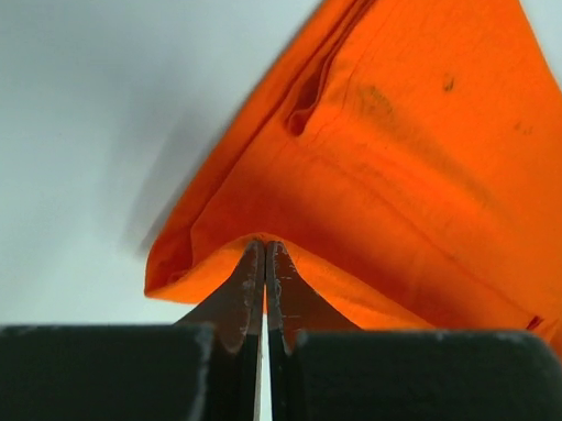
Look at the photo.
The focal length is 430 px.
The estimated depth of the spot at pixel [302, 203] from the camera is 0.22 meters.
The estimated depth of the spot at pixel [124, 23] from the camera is 0.15 meters.
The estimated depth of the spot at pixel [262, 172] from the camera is 0.20 meters.
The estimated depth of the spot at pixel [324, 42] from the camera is 0.18 meters.
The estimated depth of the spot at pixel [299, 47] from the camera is 0.18 meters.
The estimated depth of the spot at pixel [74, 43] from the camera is 0.14 meters.
